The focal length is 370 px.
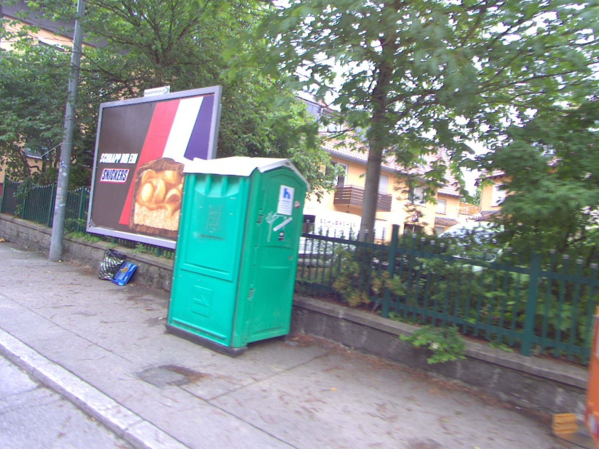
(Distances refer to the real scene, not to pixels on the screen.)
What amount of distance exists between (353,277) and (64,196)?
7.25m

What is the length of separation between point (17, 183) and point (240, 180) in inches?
404

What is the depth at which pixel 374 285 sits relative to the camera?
4.49 m

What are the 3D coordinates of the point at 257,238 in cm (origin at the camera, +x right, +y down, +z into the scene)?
(-46, 15, 411)

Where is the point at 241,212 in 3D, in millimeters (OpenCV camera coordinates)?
(-626, -127, 4069)

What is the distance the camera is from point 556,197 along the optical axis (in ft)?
10.1

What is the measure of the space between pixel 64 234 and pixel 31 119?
8.77ft

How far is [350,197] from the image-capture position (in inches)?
805

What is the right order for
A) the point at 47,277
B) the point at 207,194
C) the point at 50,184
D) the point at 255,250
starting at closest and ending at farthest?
the point at 255,250 → the point at 207,194 → the point at 47,277 → the point at 50,184

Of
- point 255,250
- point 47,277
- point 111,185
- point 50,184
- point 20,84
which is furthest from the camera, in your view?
point 50,184

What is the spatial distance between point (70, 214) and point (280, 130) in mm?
7783

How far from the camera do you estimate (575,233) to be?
12.7 ft

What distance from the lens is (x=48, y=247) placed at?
9464mm

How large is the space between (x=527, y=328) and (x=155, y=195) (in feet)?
21.0

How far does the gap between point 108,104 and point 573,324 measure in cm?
903

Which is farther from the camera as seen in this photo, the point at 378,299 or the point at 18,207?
the point at 18,207

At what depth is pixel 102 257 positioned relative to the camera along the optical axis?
805 cm

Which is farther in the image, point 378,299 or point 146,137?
point 146,137

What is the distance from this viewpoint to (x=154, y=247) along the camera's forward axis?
23.6 ft

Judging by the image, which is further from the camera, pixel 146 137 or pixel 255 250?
pixel 146 137

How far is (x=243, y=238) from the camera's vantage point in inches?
159

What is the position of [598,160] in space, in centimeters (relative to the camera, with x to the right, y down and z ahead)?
(311, -64, 369)

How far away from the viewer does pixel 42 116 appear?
874 centimetres
